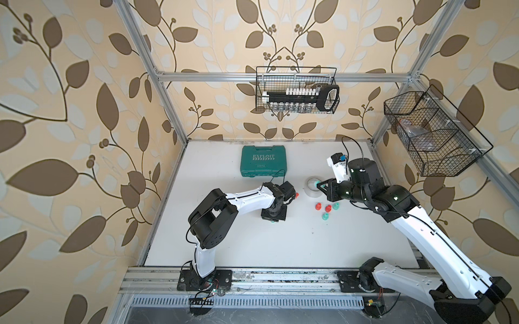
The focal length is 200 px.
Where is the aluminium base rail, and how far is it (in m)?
(345, 286), 0.745 m
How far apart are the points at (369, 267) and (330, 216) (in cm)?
28.6
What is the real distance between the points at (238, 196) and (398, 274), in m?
0.509
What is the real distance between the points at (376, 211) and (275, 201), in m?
0.299
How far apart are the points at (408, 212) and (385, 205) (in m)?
0.046
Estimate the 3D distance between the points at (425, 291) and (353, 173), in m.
0.324
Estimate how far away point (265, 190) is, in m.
0.646
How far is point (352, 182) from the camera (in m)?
0.549
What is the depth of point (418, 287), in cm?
50.2
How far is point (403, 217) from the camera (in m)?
0.444
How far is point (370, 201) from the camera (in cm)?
49.6
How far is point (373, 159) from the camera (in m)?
1.139
